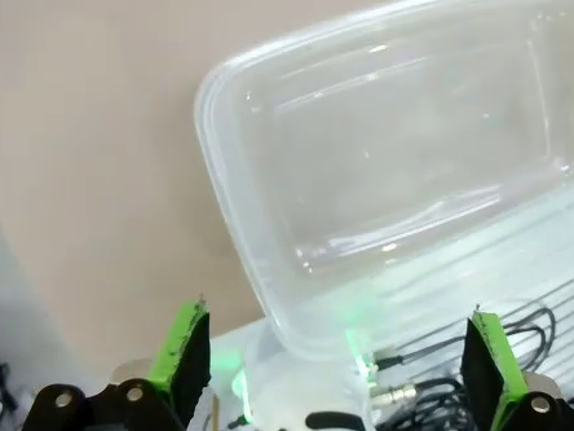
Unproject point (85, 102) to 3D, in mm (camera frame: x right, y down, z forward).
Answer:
(-155, -86, 331)

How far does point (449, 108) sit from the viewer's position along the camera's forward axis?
1.242ft

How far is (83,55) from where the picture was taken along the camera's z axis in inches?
12.70

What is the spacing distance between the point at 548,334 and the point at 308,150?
1.211 ft

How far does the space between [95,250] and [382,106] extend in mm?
259

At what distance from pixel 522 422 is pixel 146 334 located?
0.344m

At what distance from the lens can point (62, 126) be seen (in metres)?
0.330

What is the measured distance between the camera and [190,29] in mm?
338

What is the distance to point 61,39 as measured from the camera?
316 mm

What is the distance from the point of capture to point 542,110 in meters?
0.394

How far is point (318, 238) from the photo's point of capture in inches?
15.21

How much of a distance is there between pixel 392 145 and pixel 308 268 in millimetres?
124

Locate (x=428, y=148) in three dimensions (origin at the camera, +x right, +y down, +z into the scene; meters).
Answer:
(0.121, -0.057, 0.386)

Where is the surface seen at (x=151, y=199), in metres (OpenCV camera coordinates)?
(-0.106, -0.012, 0.359)

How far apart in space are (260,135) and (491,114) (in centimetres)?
20.8

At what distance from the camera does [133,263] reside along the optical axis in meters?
0.365

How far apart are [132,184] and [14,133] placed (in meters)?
0.105

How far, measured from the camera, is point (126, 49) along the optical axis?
1.084 ft
